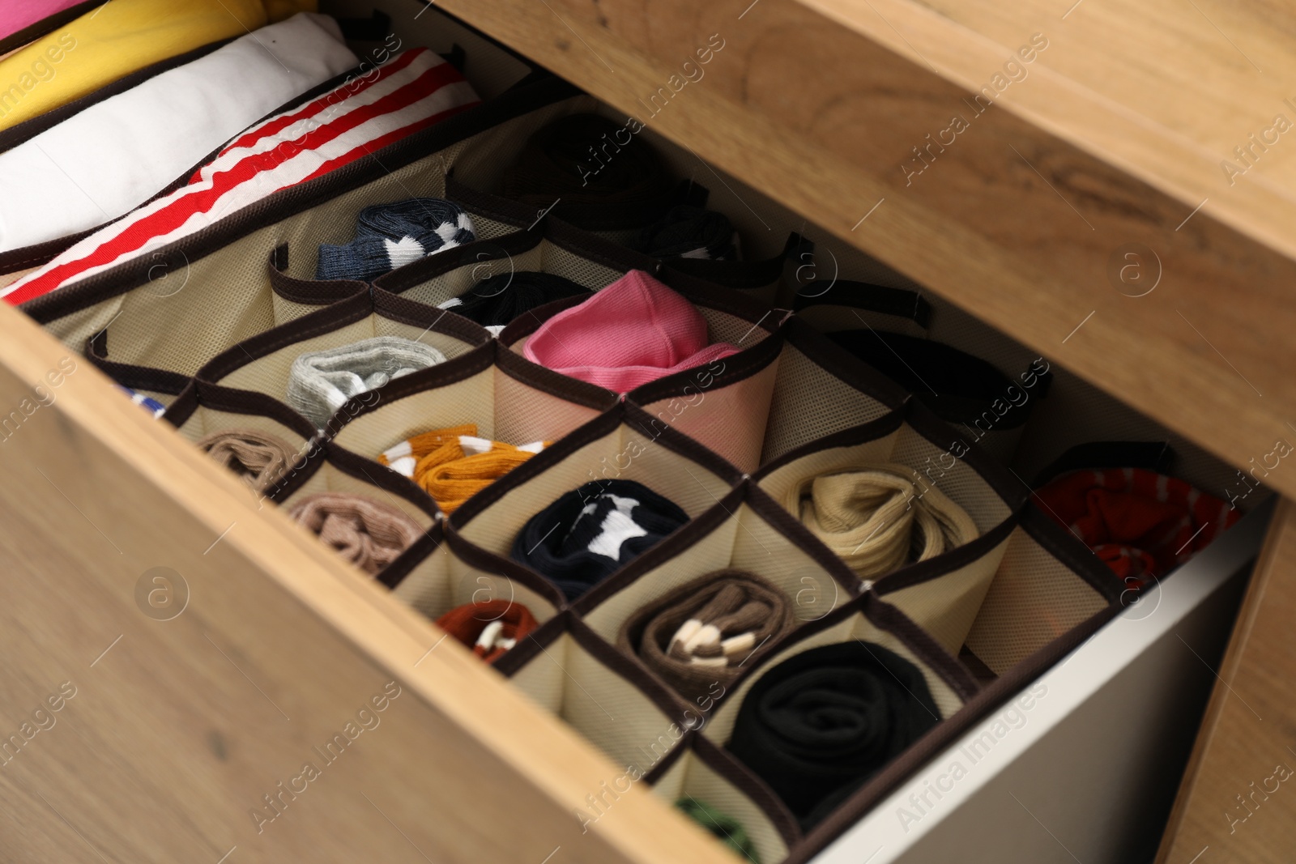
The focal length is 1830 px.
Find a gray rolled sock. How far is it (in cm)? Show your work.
Pixel: (353, 372)
Edge pixels: (288, 395), (431, 346)
Span in the image = √((431 - 288)² + (395 - 346)²) = 151 px
Real span ≈ 5.9 cm
Depth = focal length × real span / span in the image = 1830 × 5.9 / 151 = 71.5 cm
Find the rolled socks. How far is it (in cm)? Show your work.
Pixel: (626, 337)
Edge pixels: (522, 350), (735, 347)
Span in the image = √((735 - 522)² + (350 - 347)²) = 213 px
Real span ≈ 8.6 cm
Depth = focal length × real span / span in the image = 1830 × 8.6 / 213 = 73.9 cm
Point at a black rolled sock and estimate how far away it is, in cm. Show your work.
Pixel: (831, 725)
Edge pixels: (748, 766), (922, 673)
Span in the image = √((922 - 748)² + (766 - 673)²) = 197 px
Real span ≈ 6.5 cm
Depth = focal length × real span / span in the image = 1830 × 6.5 / 197 = 60.4 cm
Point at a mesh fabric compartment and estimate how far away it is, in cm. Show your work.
Pixel: (345, 330)
Edge pixels: (200, 369), (479, 328)
Span in the image = √((479 - 200)² + (369 - 328)²) = 282 px
Real span ≈ 11.2 cm
Depth = focal length × real span / span in the image = 1830 × 11.2 / 282 = 72.7 cm
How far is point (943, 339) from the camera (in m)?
0.775
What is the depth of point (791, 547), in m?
0.651
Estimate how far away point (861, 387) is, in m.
0.711
